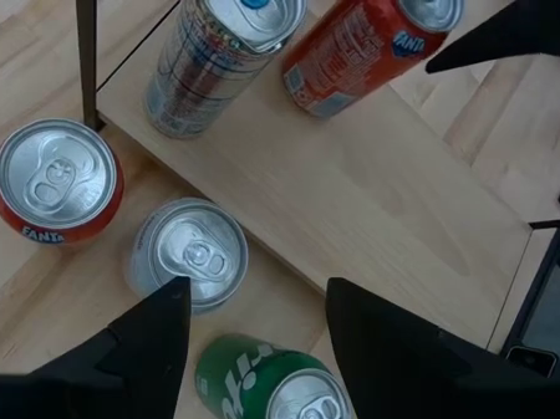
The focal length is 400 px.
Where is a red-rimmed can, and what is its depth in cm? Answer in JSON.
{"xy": [56, 180], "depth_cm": 19.3}
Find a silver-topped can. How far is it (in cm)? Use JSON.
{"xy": [189, 244], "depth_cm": 21.3}
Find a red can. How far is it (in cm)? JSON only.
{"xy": [375, 36], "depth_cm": 24.2}
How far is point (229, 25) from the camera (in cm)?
17.2
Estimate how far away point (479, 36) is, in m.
0.231
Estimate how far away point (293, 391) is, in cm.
21.9
